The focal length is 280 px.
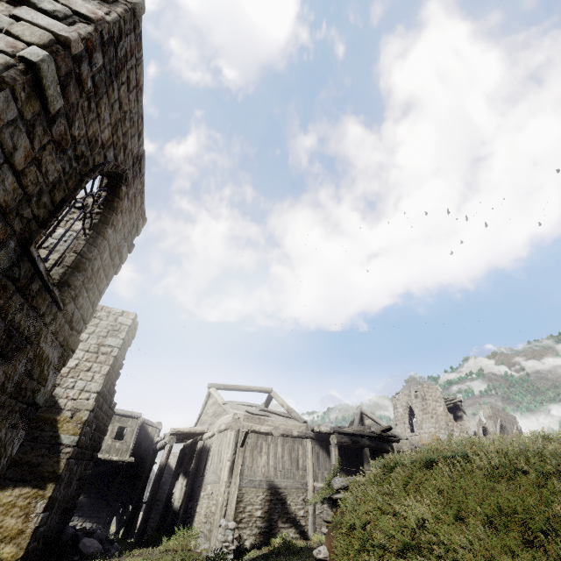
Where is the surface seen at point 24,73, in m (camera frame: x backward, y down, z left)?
(-3.23, -2.39, 2.94)

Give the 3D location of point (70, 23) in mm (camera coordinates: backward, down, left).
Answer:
(-3988, -3658, 2985)

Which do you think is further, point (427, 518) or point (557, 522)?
point (427, 518)

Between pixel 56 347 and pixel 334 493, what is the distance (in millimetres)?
6427

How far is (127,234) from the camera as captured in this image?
27.6 feet

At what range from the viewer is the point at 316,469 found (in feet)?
53.1

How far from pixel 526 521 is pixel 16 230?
630 centimetres

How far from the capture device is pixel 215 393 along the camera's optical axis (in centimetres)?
1922

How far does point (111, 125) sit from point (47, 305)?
366 centimetres

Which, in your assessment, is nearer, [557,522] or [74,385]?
[557,522]

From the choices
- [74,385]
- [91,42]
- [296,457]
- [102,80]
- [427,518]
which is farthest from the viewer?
[296,457]

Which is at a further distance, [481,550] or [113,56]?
[113,56]

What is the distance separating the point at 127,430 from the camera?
21.6 metres

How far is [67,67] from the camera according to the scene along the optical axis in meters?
3.84

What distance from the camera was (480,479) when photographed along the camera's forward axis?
3.05m

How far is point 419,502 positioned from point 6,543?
1403cm

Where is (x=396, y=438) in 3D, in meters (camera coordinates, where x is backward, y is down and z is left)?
(-17.44, 9.84, -7.22)

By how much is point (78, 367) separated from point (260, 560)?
11.1 m

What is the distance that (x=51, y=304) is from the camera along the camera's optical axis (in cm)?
536

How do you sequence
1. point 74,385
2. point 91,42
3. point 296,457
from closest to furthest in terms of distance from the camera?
1. point 91,42
2. point 74,385
3. point 296,457

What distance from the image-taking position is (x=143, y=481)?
19172 mm

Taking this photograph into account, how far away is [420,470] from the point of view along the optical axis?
3920 mm

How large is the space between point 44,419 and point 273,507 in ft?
36.6
